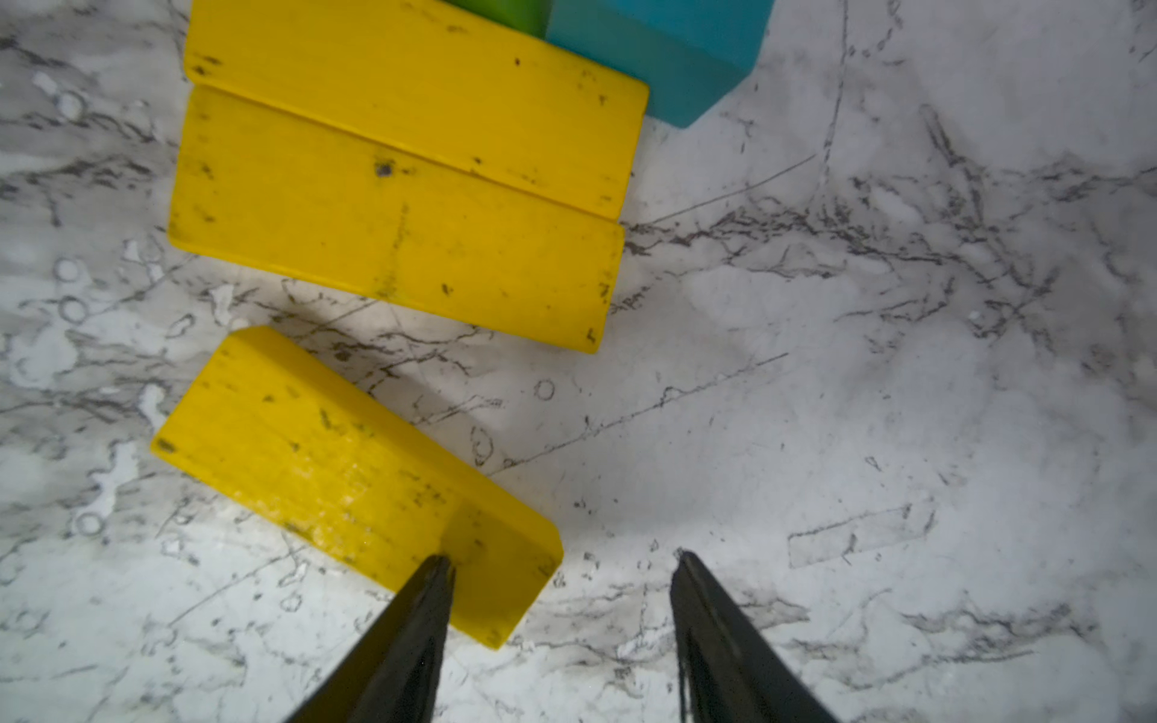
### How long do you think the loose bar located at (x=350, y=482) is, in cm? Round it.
9 centimetres.

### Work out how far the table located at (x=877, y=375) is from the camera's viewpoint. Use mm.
131 millimetres.

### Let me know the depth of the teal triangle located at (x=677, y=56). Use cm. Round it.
8 centimetres.

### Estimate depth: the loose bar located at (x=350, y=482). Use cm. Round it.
9 centimetres.

